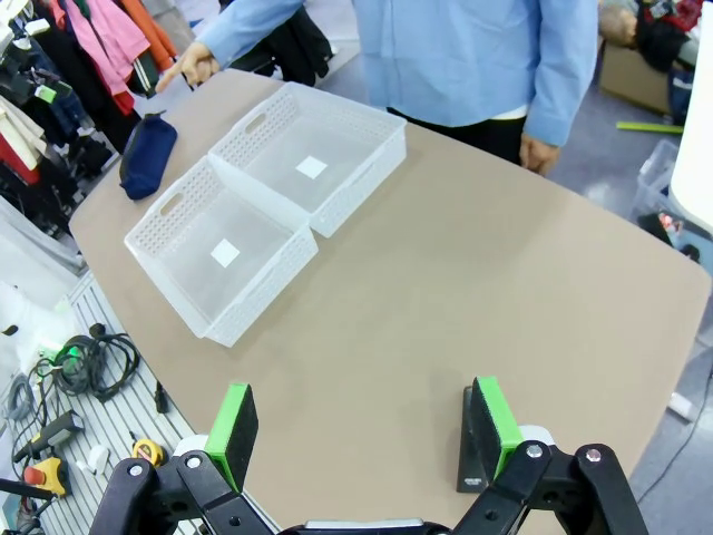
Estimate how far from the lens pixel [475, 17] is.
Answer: Pixel [475, 17] sits 0.480 m from the camera.
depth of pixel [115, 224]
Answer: Seen from the camera, pixel [115, 224] lies at a depth of 0.774 m.
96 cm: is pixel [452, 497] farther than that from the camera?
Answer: No
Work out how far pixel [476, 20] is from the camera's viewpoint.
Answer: In camera coordinates, pixel [476, 20] has a depth of 0.484 m.
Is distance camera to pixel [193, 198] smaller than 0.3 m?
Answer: No
